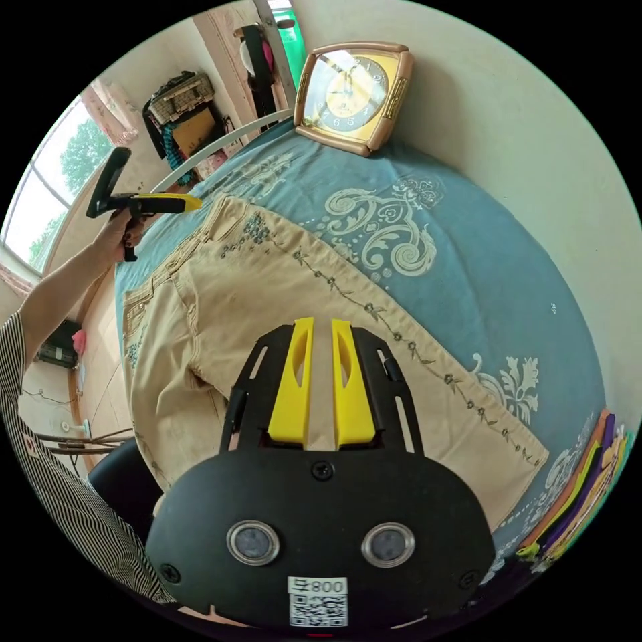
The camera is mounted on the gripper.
Say the depth of the spot at (235, 212). (in centimetres)
=> 28.4
What distance is the spot at (174, 235) from the camera at in centimetres?
=> 34.5
quick check: the spot at (322, 317) or the spot at (213, 228) closer to cam?
=> spot at (322, 317)
Estimate the camera's range to the spot at (239, 192). (in centimetres)
=> 33.8
Determine the distance from the spot at (322, 317) to the spot at (235, 212). (in centimetres)
=> 26.3
